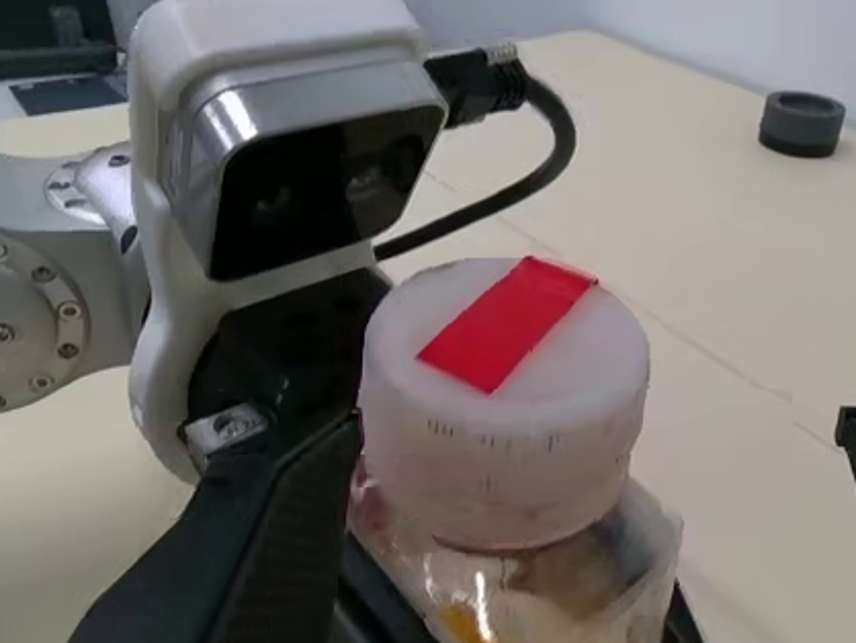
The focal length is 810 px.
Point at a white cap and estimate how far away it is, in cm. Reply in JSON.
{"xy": [515, 467], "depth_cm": 10.7}
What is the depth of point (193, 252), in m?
0.149
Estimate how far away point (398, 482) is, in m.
0.116
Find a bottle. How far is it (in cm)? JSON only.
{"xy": [496, 504], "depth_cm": 11.1}
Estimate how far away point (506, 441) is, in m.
0.105
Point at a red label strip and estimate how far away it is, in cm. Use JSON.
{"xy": [504, 324], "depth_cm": 11.7}
